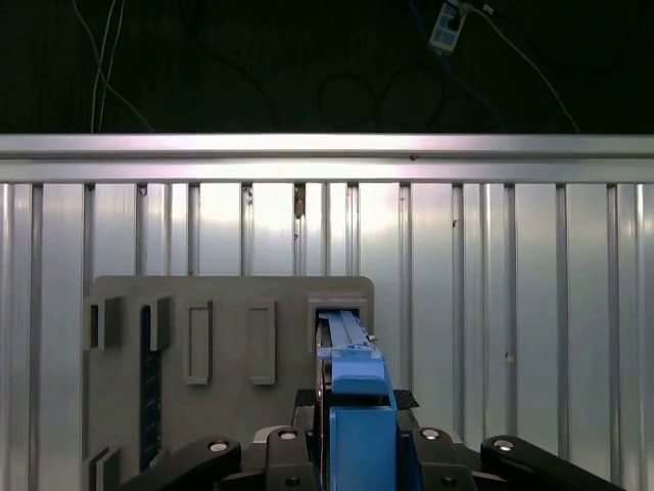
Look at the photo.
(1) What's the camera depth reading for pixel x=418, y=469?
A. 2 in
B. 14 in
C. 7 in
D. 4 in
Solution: D.
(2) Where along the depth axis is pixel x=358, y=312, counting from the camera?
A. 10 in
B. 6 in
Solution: A.
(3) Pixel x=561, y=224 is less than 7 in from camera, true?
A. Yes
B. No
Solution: B.
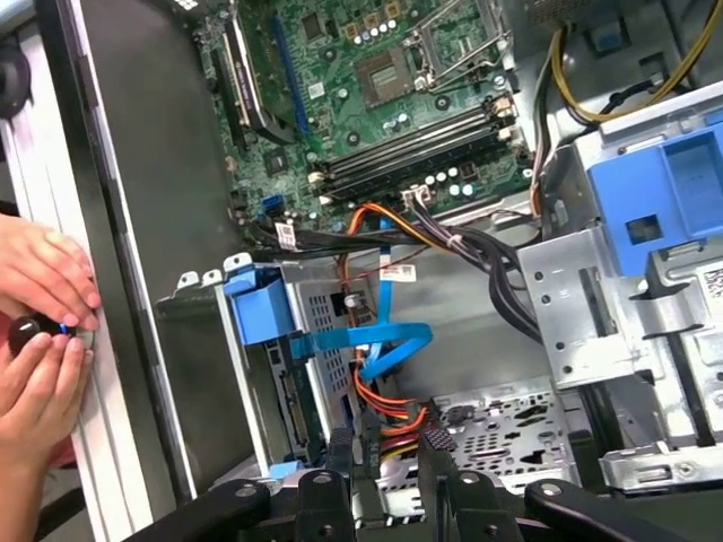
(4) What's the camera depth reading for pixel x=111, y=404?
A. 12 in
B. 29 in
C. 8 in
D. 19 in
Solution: D.
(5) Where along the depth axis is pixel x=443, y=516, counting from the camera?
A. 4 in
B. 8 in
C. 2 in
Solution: A.
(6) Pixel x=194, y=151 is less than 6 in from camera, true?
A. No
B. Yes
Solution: A.
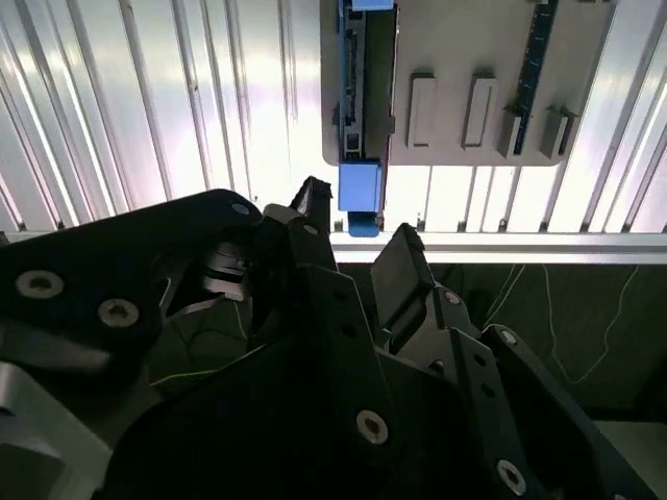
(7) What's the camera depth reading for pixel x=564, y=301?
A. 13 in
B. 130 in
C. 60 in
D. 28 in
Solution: C.
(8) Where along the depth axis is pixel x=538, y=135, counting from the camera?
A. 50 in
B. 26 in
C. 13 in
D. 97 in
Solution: C.
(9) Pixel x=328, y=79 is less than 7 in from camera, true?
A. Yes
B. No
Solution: B.
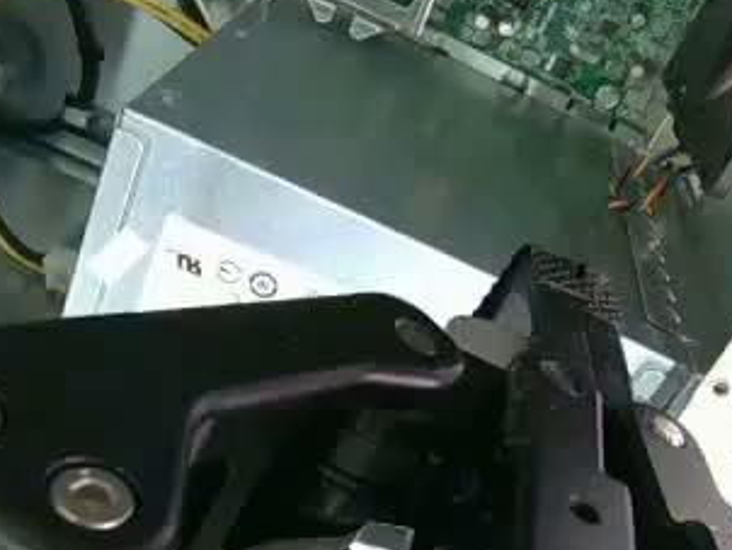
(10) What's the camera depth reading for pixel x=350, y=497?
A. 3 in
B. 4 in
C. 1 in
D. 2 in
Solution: B.
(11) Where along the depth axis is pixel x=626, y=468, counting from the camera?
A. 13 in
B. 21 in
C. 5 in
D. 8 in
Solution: C.
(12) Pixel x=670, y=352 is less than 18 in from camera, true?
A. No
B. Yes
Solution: B.
